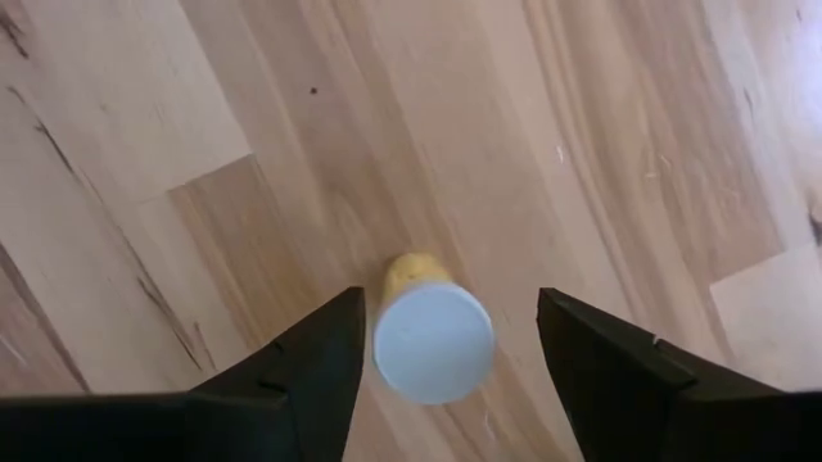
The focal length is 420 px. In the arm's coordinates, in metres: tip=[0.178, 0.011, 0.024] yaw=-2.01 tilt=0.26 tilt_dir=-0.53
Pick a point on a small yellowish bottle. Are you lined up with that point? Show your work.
Small yellowish bottle: pixel (430, 336)
Where the gripper would land: (459, 302)
Gap right in the image ≈ -0.009 m
Gap up in the image ≈ -0.002 m
Image right, in the arm's axes = (cos(yaw), sin(yaw)) = (cos(-2.01), sin(-2.01)) = (-0.425, -0.905)
Image up, in the arm's axes = (-sin(yaw), cos(yaw)) = (0.905, -0.425)
Move = gap right · image right + gap up · image up = -0.009 · (-0.425, -0.905) + (-0.002) · (0.905, -0.425) = (0.002, 0.009) m
New position = tip + move = (0.178, 0.011) + (0.002, 0.009) = (0.180, 0.020) m
Distance to move = √(0.002² + 0.009²) = 0.009 m
Lined up (within 0.02 m)? 0.009 < 0.02, so yes
